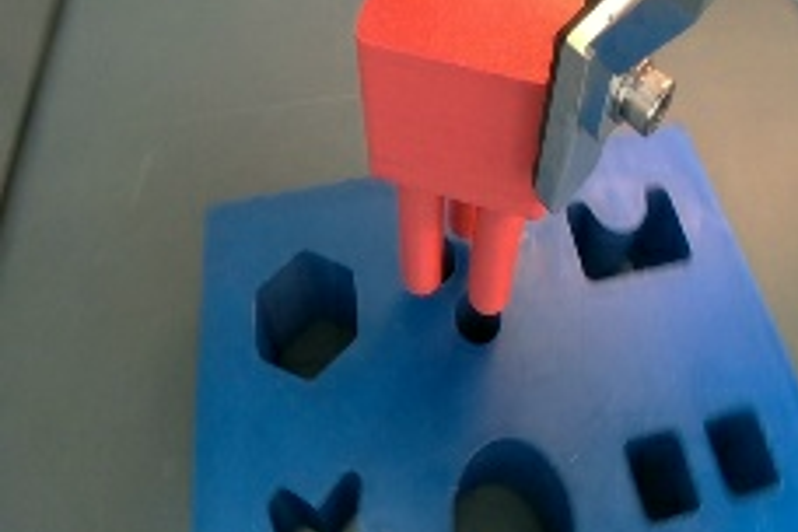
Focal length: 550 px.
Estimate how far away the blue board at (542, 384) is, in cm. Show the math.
Actual size ≈ 22.8 cm
Edge pixels: (201, 384), (796, 384)
Size in the image = 796 - 201 = 595 px
Depth = focal length · actual size / size in the image = 550 · 22.8 / 595 = 21.1 cm
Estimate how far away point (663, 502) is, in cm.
21.3
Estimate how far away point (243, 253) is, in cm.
22.7
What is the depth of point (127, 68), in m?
0.338
